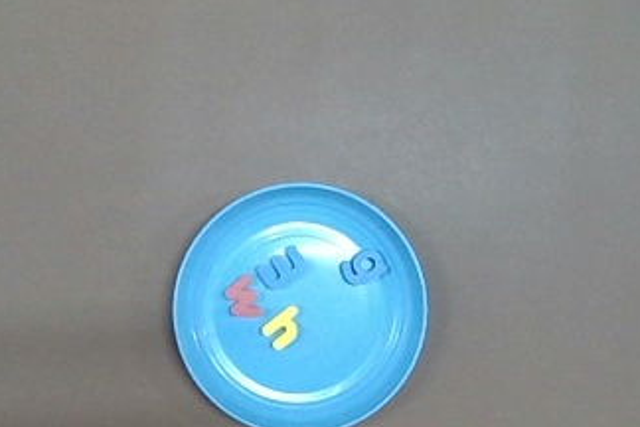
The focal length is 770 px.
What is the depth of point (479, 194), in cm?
61.2
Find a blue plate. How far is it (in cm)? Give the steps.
Location: (301, 285)
Opposite edges: (174, 310), (427, 310)
Size in the image = 427 - 174 = 253 px
Physical size ≈ 19.7 cm
Depth = focal length * physical size / size in the image = 770 * 19.7 / 253 = 60.0 cm
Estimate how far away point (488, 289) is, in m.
0.619
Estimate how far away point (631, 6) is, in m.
0.600
